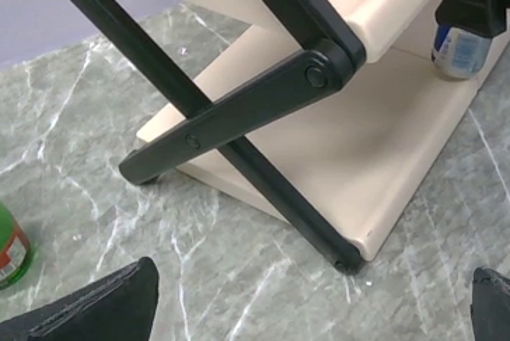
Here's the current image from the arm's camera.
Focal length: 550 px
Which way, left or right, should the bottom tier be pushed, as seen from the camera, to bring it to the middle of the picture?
left
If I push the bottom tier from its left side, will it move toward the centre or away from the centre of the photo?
away from the centre
